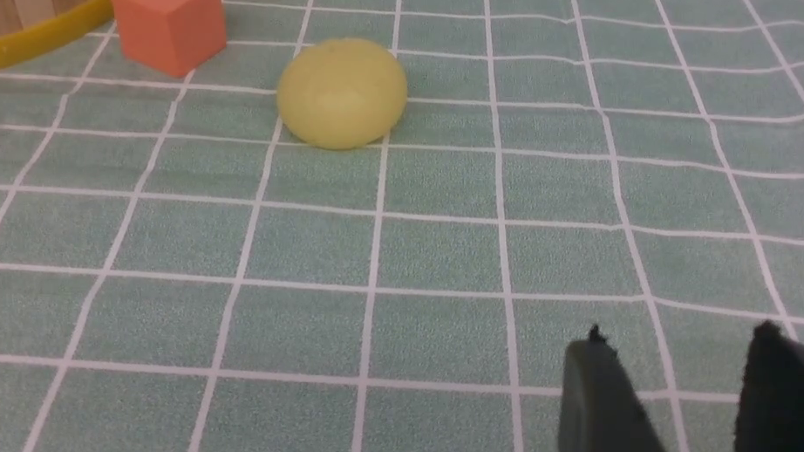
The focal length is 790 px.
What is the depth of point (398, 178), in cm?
30.8
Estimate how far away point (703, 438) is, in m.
0.22
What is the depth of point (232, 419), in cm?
22.4
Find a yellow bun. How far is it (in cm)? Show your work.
Location: (341, 85)
Edge pixels: (276, 94), (407, 94)
Span in pixels = 407 - 276 = 131 px
Actual span ≈ 5.1 cm
Depth = focal length · actual span / span in pixels = 790 · 5.1 / 131 = 30.8 cm
